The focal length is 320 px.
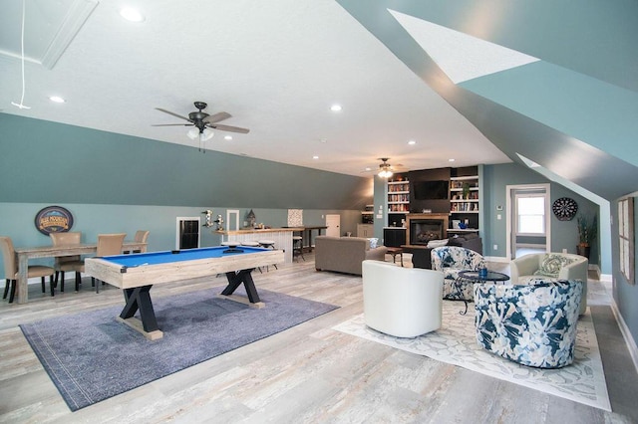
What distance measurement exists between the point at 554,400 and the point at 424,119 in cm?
361

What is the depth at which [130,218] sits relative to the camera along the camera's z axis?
7113mm

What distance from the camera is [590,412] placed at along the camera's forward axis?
2.10 m

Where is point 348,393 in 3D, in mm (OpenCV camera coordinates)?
(212, 1312, 2314)

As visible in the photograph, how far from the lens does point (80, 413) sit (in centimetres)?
210

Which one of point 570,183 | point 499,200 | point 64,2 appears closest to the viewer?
point 64,2

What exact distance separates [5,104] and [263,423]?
5.08 metres

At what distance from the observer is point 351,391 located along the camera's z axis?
7.67ft

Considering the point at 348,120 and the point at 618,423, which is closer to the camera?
the point at 618,423

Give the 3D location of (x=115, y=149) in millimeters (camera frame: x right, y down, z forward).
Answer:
(-3748, -1145, 5898)

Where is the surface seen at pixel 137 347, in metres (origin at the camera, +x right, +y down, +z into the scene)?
(-1.77, 1.32, 3.12)

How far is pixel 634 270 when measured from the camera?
2.95 m

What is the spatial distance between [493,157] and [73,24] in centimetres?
808

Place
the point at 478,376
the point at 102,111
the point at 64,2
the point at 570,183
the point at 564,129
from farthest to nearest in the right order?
the point at 570,183 > the point at 102,111 > the point at 478,376 > the point at 64,2 > the point at 564,129

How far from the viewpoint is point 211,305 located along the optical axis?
179 inches

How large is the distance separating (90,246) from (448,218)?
851 centimetres

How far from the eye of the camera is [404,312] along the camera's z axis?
324cm

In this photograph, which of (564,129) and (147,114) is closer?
(564,129)

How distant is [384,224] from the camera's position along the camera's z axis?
10.6m

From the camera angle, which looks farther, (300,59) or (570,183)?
(570,183)

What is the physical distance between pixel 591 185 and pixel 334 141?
12.7ft

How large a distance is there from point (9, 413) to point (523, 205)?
1402cm

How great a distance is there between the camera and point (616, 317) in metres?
3.97
